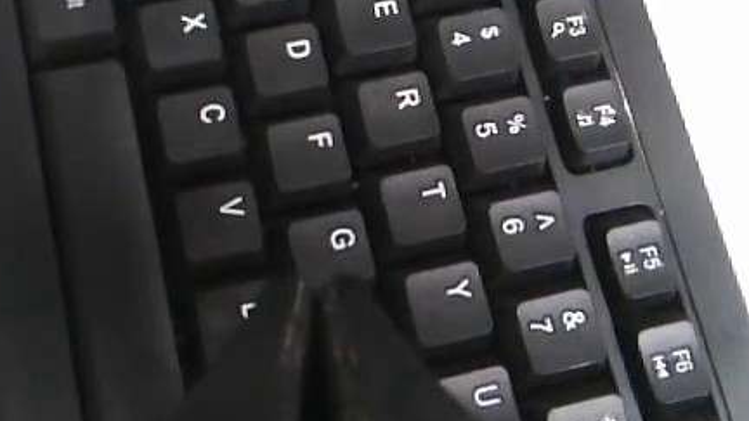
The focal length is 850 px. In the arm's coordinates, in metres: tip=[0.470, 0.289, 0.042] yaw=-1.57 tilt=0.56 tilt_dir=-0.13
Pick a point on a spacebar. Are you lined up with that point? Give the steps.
Spacebar: pixel (122, 330)
Going straight down, the gripper lands at: (294, 369)
Gap right in the image ≈ -0.031 m
Gap up in the image ≈ 0.006 m
Image right, in the arm's axes = (cos(yaw), sin(yaw)) = (cos(-1.57), sin(-1.57)) = (0.001, -1.000)
Image up, in the arm's axes = (-sin(yaw), cos(yaw)) = (1.000, 0.001)
Move = gap right · image right + gap up · image up = -0.031 · (0.001, -1.000) + 0.006 · (1.000, 0.001) = (0.006, 0.031) m
New position = tip + move = (0.470, 0.289) + (0.006, 0.031) = (0.476, 0.320) m
Distance to move = √(0.006² + 0.031²) = 0.032 m
Lined up (within 0.02 m)? 0.032 ≥ 0.02, so no
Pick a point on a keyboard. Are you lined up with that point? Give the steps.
Keyboard: pixel (273, 21)
Going straight down, the gripper lands at: (294, 369)
Gap right in the image ≈ -0.006 m
Gap up in the image ≈ 0.066 m
Image right, in the arm's axes = (cos(yaw), sin(yaw)) = (cos(-1.57), sin(-1.57)) = (0.001, -1.000)
Image up, in the arm's axes = (-sin(yaw), cos(yaw)) = (1.000, 0.001)
Move = gap right · image right + gap up · image up = -0.006 · (0.001, -1.000) + 0.066 · (1.000, 0.001) = (0.066, 0.006) m
New position = tip + move = (0.470, 0.289) + (0.066, 0.006) = (0.536, 0.295) m
Distance to move = √(0.066² + 0.006²) = 0.066 m
Lined up (within 0.02 m)? 0.066 ≥ 0.02, so no
